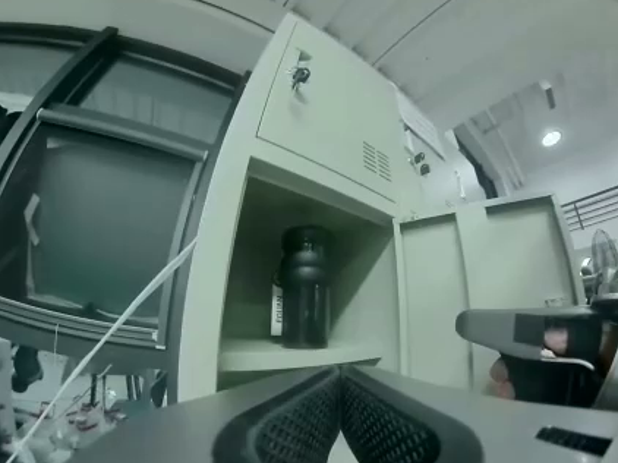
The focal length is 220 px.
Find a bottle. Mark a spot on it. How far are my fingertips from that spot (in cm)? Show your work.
Where the fingertips would meet: at (354, 359), depth ≈ 11.0 cm
Bottle: at (302, 287), depth ≈ 33.2 cm
Ahead = object depth - fingertip depth = 33.2 - 11.0 = 22.2 cm
Right of the fingertips ≈ -6.4 cm
Down from the fingertips ≈ -0.8 cm
Straight-line distance = sqrt(ahead^2 + right^2 + down^2) = sqrt(22.2^2 + (-6.4)^2 + (-0.8)^2) = 23.1 cm
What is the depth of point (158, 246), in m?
0.758
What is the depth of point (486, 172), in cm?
502.4
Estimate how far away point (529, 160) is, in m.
4.606
